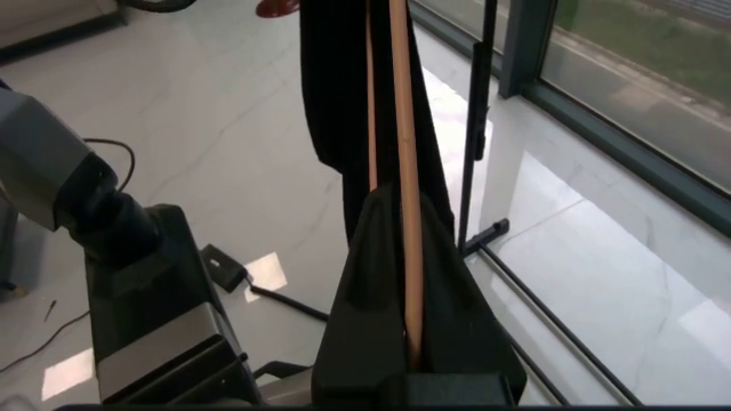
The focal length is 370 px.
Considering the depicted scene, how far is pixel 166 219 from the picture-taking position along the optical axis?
0.535 m

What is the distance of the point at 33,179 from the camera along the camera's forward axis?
0.378 metres

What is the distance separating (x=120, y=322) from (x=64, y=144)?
218mm

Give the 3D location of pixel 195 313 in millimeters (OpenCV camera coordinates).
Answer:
(-203, 130, 445)

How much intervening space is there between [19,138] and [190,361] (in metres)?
0.290

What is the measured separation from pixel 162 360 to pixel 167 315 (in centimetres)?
5.6

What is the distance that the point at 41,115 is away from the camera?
386mm

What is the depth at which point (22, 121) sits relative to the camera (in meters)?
0.370

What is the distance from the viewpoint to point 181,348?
0.419m

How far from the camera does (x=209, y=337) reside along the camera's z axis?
425mm

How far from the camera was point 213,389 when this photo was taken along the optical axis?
1.349 ft

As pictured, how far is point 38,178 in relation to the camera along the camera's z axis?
0.379 meters

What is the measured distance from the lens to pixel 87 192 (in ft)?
1.379

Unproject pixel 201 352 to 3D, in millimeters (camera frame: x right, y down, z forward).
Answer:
(-187, 169, 423)

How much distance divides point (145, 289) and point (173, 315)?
0.059 meters

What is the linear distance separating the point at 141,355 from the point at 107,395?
47 mm

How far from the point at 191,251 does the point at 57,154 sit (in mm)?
189

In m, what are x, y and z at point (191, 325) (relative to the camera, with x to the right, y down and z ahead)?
(-0.205, 0.143, 0.436)
